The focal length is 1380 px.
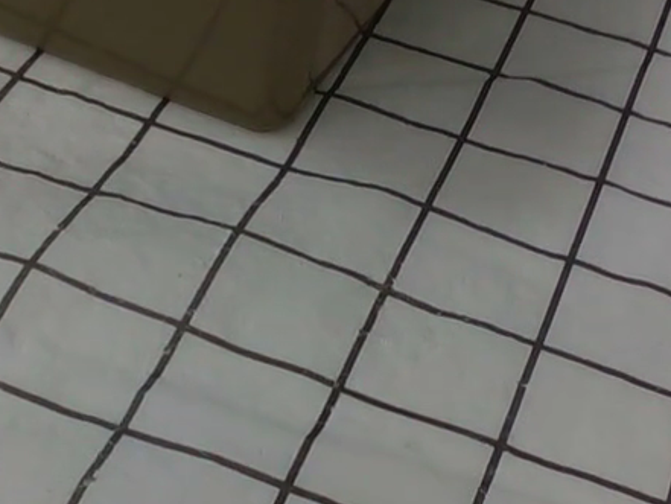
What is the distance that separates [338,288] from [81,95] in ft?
0.38

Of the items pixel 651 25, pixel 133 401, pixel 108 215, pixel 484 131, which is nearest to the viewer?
pixel 133 401

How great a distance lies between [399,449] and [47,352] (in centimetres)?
10.2

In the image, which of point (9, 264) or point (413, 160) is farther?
point (413, 160)

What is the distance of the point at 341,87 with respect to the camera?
481 mm

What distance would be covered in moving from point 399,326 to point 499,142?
94 mm

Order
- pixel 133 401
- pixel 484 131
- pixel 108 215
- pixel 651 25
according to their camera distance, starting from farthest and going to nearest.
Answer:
pixel 651 25
pixel 484 131
pixel 108 215
pixel 133 401

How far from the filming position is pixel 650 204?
457 millimetres

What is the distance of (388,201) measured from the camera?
0.44 metres

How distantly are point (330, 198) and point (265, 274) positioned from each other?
40mm

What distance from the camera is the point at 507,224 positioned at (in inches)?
17.43

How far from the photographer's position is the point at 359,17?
478mm

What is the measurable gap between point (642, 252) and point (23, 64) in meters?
0.21

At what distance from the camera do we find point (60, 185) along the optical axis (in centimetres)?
43.2

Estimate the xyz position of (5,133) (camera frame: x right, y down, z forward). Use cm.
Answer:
(-10.6, -3.8, 44.7)

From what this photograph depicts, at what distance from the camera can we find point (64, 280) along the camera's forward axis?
40.3cm

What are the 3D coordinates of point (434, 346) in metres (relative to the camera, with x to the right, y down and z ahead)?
(0.029, 0.028, 0.403)

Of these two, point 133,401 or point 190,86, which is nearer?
point 133,401

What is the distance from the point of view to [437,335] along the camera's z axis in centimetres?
40.6

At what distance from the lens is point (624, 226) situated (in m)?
0.45

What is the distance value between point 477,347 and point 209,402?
0.08 metres

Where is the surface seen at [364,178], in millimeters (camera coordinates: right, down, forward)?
(9, -23, 449)
